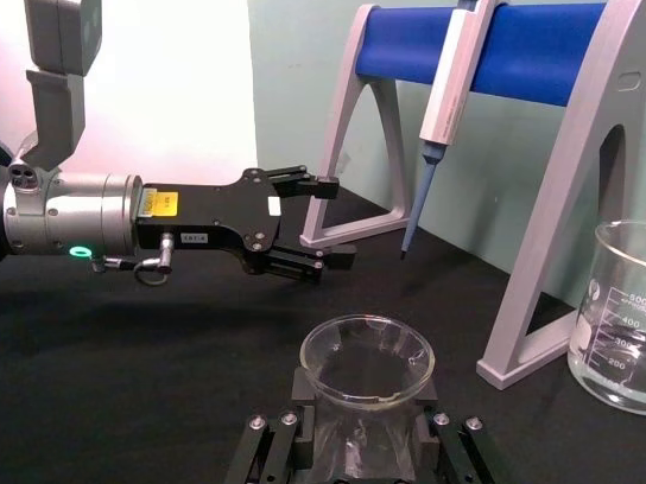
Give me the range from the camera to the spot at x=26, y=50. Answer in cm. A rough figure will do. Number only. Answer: 83
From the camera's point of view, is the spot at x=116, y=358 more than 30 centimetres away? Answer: yes
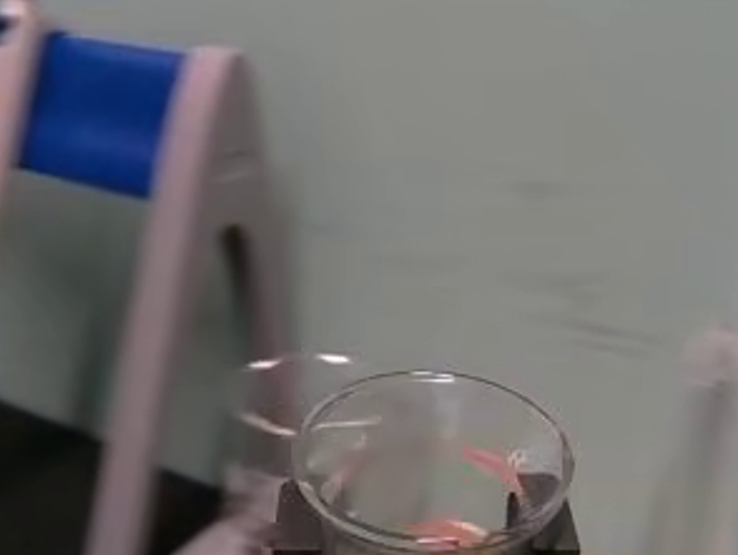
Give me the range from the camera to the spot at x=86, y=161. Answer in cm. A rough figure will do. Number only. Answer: 46
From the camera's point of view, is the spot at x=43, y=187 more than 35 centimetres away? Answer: yes
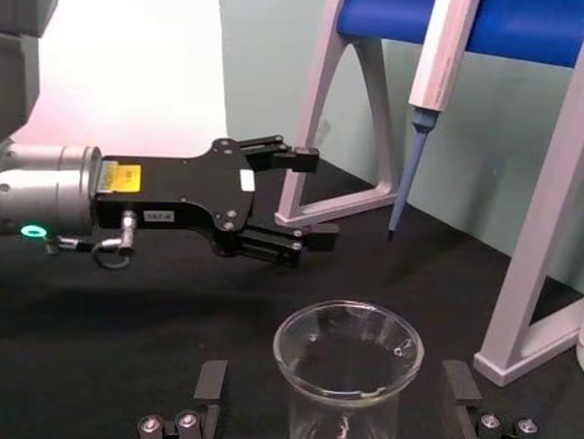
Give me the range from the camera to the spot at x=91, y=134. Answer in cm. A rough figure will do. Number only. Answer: 99
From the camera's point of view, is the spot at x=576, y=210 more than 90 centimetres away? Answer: no
